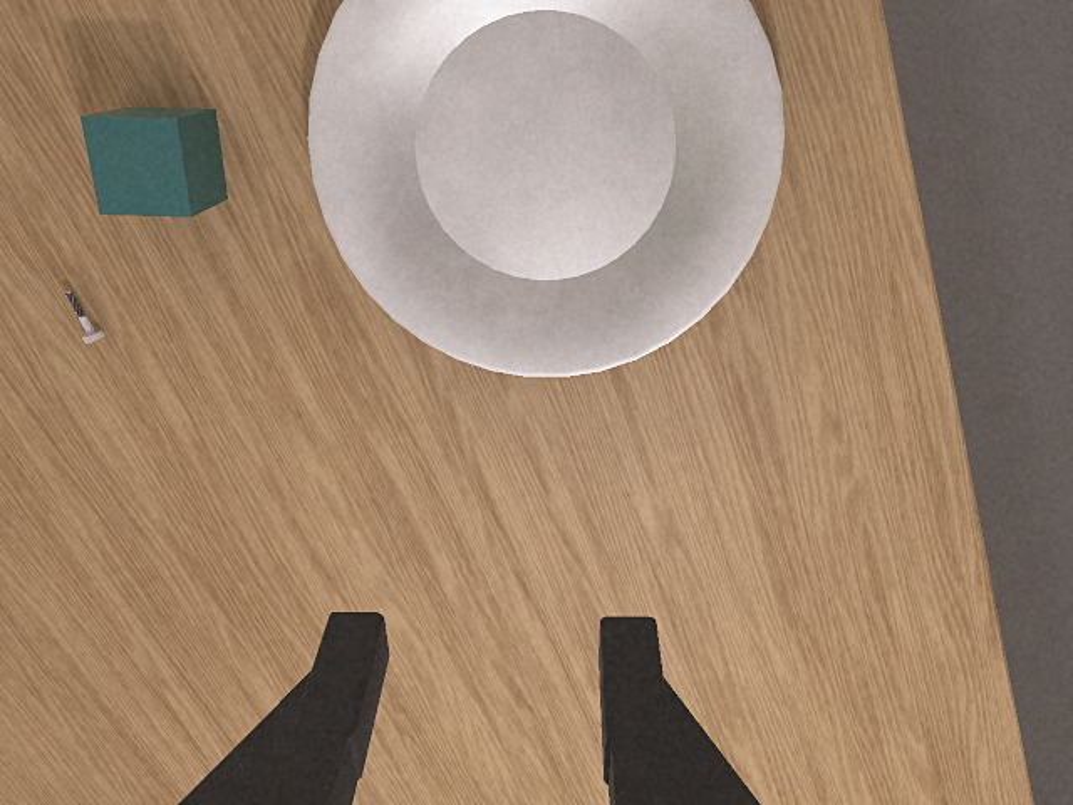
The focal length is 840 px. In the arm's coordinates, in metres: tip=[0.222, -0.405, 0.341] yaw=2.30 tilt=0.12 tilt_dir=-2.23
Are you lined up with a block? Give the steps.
Block: pixel (155, 161)
Spot straight below the gripper: (553, 225)
Offset right in the picture ≈ -0.163 m
Offset up in the picture ≈ 0.033 m
Picture right, in the arm's axes = (cos(yaw), sin(yaw)) = (cos(2.30), sin(2.30)) = (-0.666, 0.746)
Picture up, in the arm's axes = (-sin(yaw), cos(yaw)) = (-0.746, -0.666)
Move = offset right × picture right + offset up × picture up = -0.163 × (-0.666, 0.746) + 0.033 × (-0.746, -0.666) = (0.084, -0.144) m
New position = tip + move = (0.222, -0.405) + (0.084, -0.144) = (0.306, -0.549) m
Distance to move = √(0.084² + (-0.144)²) = 0.167 m
Lined up (within 0.02 m)? 0.167 ≥ 0.02, so no
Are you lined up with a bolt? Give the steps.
Bolt: pixel (84, 319)
Spot straight below the gripper: (553, 225)
Offset right in the picture ≈ -0.230 m
Offset up in the picture ≈ -0.048 m
Picture right, in the arm's axes = (cos(yaw), sin(yaw)) = (cos(2.30), sin(2.30)) = (-0.666, 0.746)
Picture up, in the arm's axes = (-sin(yaw), cos(yaw)) = (-0.746, -0.666)
Move = offset right × picture right + offset up × picture up = -0.230 × (-0.666, 0.746) + (-0.048) × (-0.746, -0.666) = (0.189, -0.140) m
New position = tip + move = (0.222, -0.405) + (0.189, -0.140) = (0.411, -0.545) m
Distance to move = √(0.189² + (-0.140)²) = 0.235 m
Lined up (within 0.02 m)? 0.235 ≥ 0.02, so no
